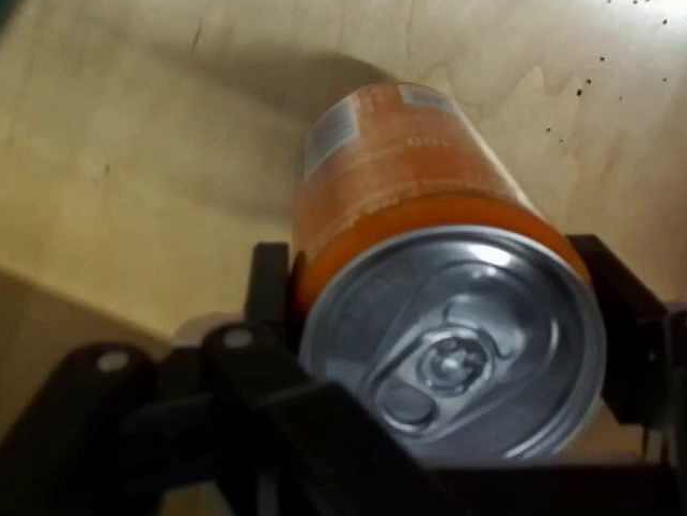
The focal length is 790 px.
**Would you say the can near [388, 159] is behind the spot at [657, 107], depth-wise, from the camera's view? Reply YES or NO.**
NO

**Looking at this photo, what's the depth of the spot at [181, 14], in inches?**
9.5 in

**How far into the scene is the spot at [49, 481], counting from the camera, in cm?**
9.2 cm

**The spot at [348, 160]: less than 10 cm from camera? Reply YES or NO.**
NO

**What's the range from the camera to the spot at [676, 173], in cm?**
26.4 cm

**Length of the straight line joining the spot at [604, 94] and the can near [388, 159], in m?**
0.120 m

